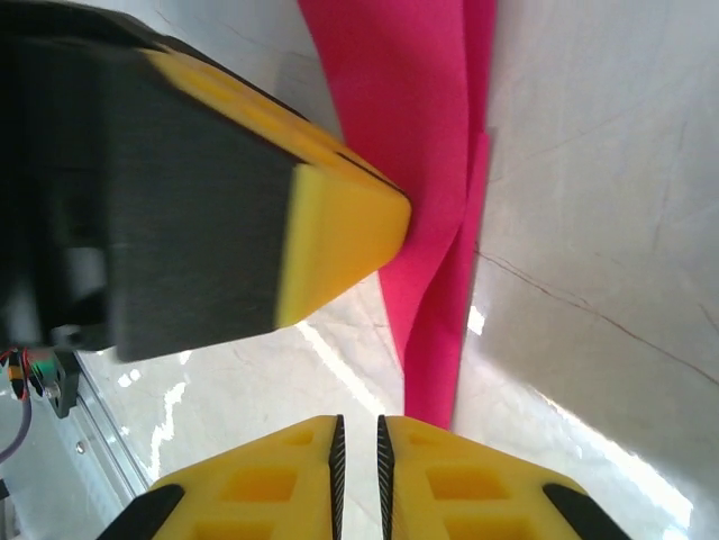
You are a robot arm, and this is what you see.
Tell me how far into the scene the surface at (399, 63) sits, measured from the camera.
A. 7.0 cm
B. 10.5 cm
B
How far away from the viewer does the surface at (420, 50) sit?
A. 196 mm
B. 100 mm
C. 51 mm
B
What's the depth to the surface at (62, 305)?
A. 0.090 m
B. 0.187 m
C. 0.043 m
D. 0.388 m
A
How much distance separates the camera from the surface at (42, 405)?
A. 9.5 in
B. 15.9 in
B
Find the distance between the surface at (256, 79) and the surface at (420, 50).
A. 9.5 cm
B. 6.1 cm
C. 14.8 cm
B
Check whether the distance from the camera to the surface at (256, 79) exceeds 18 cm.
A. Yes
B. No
B
